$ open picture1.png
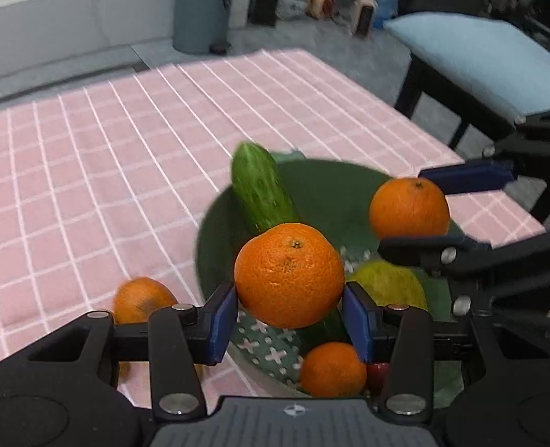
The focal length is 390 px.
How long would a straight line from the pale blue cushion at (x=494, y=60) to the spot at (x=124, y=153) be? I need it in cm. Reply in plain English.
The vector from the pale blue cushion at (x=494, y=60) to the spot at (x=124, y=153) has a length of 58.9 cm.
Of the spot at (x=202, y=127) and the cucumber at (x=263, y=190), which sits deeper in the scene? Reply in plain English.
As for the spot at (x=202, y=127) and the cucumber at (x=263, y=190), the farther away is the spot at (x=202, y=127).
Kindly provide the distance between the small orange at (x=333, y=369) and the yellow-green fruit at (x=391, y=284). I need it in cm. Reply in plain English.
The distance from the small orange at (x=333, y=369) to the yellow-green fruit at (x=391, y=284) is 7.9 cm.
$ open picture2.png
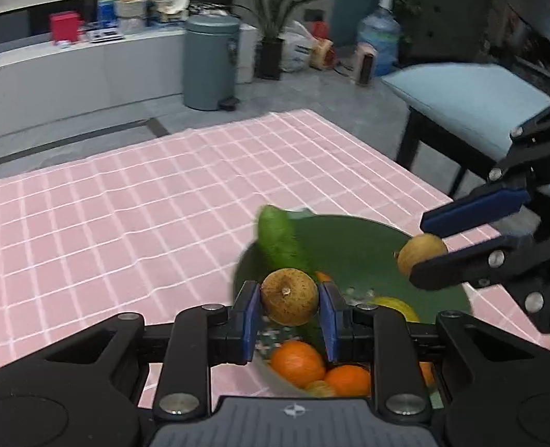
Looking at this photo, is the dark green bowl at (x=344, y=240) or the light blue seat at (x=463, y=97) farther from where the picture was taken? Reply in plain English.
Seen from the camera, of the dark green bowl at (x=344, y=240) and the light blue seat at (x=463, y=97) the further one is the light blue seat.
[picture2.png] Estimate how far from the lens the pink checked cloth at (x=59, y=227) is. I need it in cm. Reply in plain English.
The depth of the pink checked cloth at (x=59, y=227) is 41.1 cm.
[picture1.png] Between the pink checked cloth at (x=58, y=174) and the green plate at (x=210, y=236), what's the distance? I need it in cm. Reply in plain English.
The vector from the pink checked cloth at (x=58, y=174) to the green plate at (x=210, y=236) has a length of 21.7 cm.
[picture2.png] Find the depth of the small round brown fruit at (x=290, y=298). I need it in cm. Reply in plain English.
The camera depth at the small round brown fruit at (x=290, y=298) is 15.3 cm.
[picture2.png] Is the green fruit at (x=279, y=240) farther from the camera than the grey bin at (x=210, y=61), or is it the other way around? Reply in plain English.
Depth comparison of the green fruit at (x=279, y=240) and the grey bin at (x=210, y=61): the farther is the grey bin.
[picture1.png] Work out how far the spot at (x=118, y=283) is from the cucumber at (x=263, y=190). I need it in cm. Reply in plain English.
From the spot at (x=118, y=283) to the cucumber at (x=263, y=190) it is 13.9 cm.
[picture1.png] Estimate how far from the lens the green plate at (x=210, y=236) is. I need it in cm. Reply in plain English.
In camera coordinates, the green plate at (x=210, y=236) has a depth of 23.4 cm.
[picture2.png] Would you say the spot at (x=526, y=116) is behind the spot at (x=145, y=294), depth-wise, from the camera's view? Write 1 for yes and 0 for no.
1
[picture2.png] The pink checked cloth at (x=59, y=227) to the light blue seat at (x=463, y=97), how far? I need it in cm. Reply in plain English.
Taking depth into account, the pink checked cloth at (x=59, y=227) and the light blue seat at (x=463, y=97) are 70.2 cm apart.
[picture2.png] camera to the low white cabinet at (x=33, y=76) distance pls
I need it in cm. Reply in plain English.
The low white cabinet at (x=33, y=76) appears at a camera distance of 124.3 cm.
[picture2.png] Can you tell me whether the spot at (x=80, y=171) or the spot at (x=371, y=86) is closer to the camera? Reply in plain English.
Of the spot at (x=80, y=171) and the spot at (x=371, y=86), the shallower in depth is the spot at (x=80, y=171).
